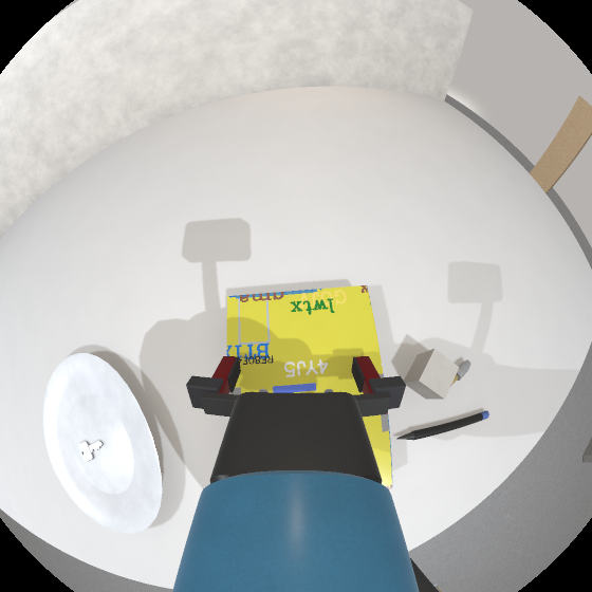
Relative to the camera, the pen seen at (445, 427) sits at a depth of 6.3 inches.
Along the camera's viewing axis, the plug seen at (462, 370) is 7.1 inches out.
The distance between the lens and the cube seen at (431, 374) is 6.3 inches.
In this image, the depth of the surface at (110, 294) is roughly 8.8 inches.
